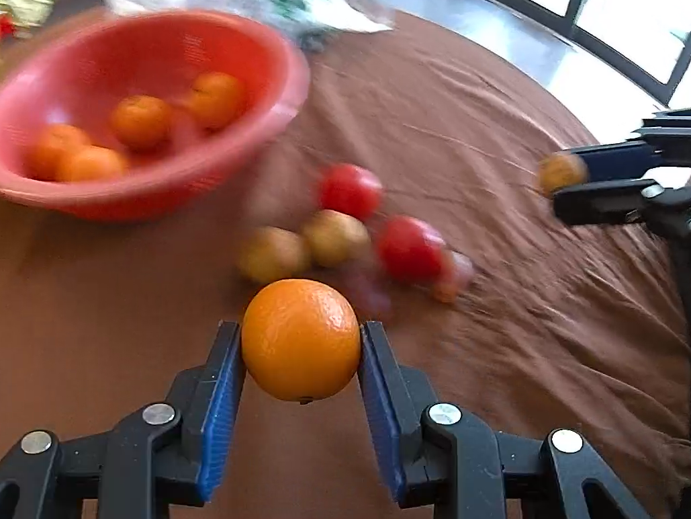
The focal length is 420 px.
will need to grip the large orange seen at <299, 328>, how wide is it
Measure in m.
0.031 meters
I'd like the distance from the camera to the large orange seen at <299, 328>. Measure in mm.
103 millimeters
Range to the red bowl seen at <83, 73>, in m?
0.254 meters
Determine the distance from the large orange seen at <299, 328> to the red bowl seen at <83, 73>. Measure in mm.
256 millimeters
